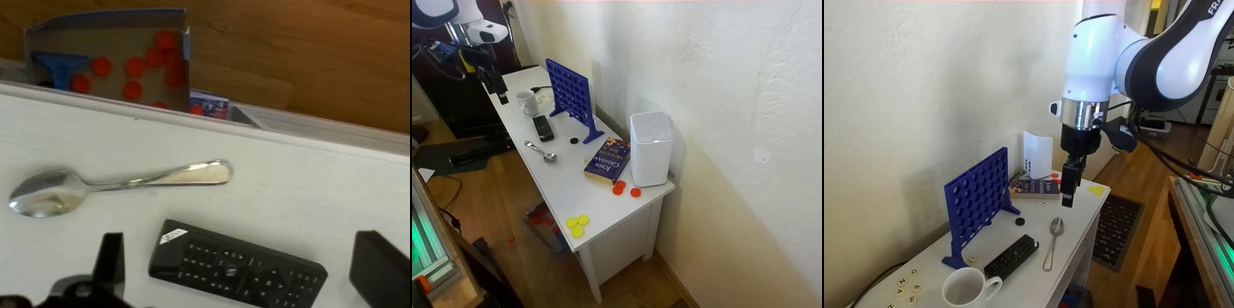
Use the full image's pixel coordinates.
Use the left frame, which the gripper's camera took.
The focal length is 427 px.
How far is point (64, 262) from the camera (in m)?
0.414
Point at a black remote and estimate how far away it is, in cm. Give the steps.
Location: (240, 268)
Edges: (155, 246), (317, 294)
Span in the image = √((317 - 155)² + (294 - 246)²) = 169 px
Physical span ≈ 15.8 cm
Distance from the camera = focal length · physical span / span in the image = 427 · 15.8 / 169 = 39.9 cm
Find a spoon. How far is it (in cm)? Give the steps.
Location: (48, 194)
Edges: (9, 201), (225, 160)
Span in the image = √((225 - 9)² + (201 - 160)²) = 220 px
Physical span ≈ 19.1 cm
Distance from the camera = focal length · physical span / span in the image = 427 · 19.1 / 220 = 37.1 cm
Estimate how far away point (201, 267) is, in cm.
39.1
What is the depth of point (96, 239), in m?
0.405
